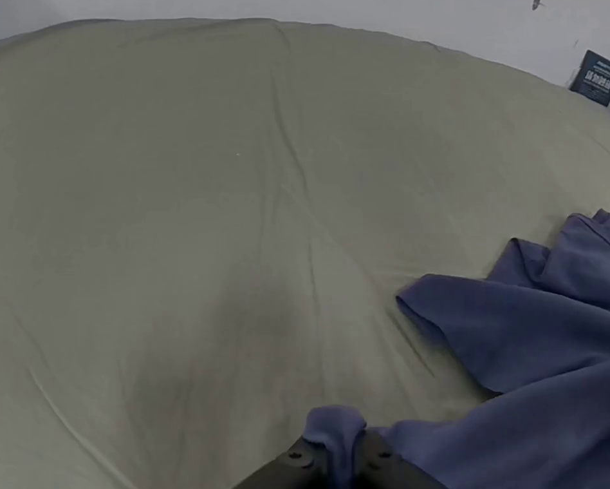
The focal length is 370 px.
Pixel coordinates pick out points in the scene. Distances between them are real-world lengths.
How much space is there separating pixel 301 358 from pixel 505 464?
13.2 cm

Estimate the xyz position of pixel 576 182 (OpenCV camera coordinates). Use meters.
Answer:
(0.354, -0.091, 0.390)

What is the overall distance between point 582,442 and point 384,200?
0.243m

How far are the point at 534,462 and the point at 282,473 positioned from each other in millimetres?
159

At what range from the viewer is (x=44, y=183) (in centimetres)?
31.0

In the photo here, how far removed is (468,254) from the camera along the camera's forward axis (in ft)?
0.911

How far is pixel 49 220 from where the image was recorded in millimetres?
276

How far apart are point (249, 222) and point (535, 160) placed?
0.375 m

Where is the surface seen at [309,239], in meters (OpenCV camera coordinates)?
(0.004, -0.004, 0.275)

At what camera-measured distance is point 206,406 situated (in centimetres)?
18.5

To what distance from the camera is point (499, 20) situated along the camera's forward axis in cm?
73.7

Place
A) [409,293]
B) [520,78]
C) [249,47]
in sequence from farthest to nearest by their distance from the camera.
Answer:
[520,78] > [249,47] > [409,293]

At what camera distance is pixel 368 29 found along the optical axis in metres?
0.787

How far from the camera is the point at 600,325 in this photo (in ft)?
0.626

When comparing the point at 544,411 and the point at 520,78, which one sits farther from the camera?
the point at 520,78

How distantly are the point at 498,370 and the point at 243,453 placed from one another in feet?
0.514

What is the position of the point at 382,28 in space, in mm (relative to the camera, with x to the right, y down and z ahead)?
(174, -528, 782)

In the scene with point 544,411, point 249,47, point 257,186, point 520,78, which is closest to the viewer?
point 544,411

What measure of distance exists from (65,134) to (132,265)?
25.9 centimetres

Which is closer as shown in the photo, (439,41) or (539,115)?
(539,115)

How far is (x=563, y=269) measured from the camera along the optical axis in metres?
0.243

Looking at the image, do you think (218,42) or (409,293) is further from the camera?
(218,42)

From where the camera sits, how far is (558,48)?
757 mm
